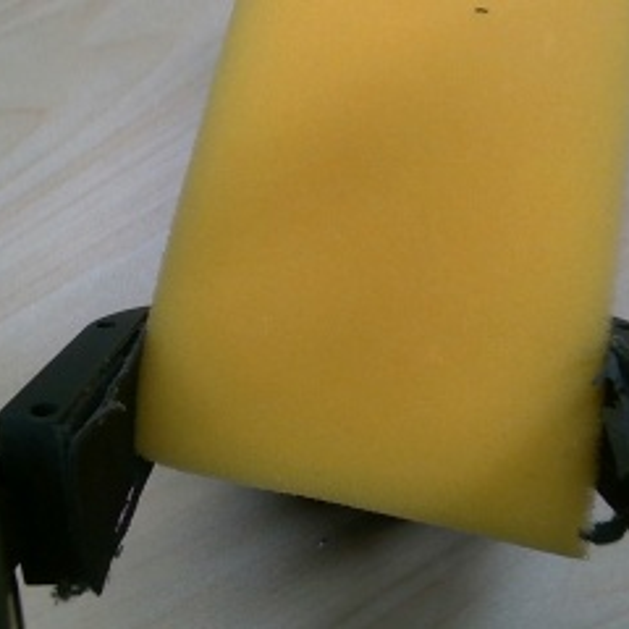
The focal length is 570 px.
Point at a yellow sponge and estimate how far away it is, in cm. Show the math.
Position in the image: (376, 334)
Edge pixels: (173, 230), (610, 278)
Size in the image = sqrt((610 - 173)^2 + (278 - 230)^2) = 440 px
Real size ≈ 6.8 cm
Depth = focal length * real size / size in the image = 570 * 6.8 / 440 = 8.8 cm
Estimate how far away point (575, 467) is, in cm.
8.0
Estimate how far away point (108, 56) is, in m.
0.159
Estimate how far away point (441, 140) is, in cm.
8.5
